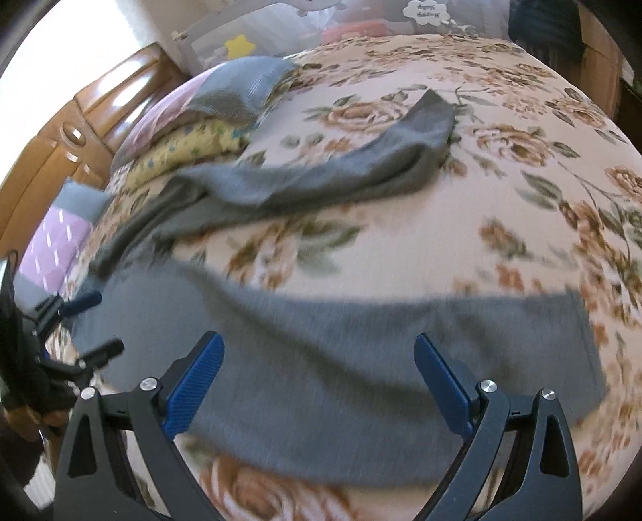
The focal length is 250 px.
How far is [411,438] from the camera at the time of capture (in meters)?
0.13

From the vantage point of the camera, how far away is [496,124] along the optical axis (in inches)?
11.07

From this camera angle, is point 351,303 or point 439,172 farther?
point 439,172

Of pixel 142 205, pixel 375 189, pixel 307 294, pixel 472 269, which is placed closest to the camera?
pixel 472 269

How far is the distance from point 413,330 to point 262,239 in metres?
0.21

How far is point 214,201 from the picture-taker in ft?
1.22

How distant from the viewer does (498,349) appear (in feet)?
0.45

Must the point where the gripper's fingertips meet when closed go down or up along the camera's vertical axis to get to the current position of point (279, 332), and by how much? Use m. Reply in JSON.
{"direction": "down", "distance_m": 0.022}

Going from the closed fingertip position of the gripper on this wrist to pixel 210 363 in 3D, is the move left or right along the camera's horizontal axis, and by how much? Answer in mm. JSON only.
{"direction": "left", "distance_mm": 50}

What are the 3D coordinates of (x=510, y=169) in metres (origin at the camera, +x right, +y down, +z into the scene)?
(0.255, -0.126, 0.234)

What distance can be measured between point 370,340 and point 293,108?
1.735ft

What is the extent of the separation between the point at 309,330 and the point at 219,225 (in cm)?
23.0

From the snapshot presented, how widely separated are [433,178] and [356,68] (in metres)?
0.55

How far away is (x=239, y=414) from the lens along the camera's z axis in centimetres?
17.8

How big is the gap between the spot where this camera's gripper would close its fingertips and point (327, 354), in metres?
0.06

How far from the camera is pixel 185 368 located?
0.08 meters

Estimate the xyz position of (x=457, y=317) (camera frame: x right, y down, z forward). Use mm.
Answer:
(107, 41, 165)

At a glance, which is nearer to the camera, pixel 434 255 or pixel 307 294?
pixel 434 255

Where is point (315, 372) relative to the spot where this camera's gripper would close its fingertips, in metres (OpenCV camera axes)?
(-0.003, 0.047, 0.050)

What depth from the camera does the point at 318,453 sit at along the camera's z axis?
0.476 feet

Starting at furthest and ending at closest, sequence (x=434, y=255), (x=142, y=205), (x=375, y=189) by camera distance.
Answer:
(x=142, y=205) → (x=375, y=189) → (x=434, y=255)

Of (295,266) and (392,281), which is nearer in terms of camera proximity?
(392,281)

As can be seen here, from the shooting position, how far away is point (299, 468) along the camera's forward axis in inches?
5.59

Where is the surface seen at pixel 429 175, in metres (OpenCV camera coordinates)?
(0.135, -0.109, 0.267)

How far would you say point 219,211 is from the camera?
34.8 centimetres

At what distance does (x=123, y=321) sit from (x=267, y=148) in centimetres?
39.8

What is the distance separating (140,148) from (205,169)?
376 mm
